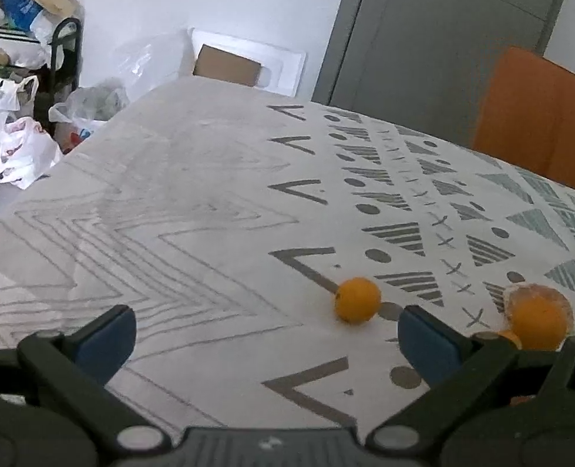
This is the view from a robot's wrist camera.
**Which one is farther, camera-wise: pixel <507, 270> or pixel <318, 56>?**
pixel <318, 56>

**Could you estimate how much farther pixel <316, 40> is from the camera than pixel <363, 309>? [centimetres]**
about 135.6 cm

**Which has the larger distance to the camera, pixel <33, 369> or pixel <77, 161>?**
pixel <77, 161>

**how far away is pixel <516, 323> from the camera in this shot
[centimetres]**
about 24.8 cm

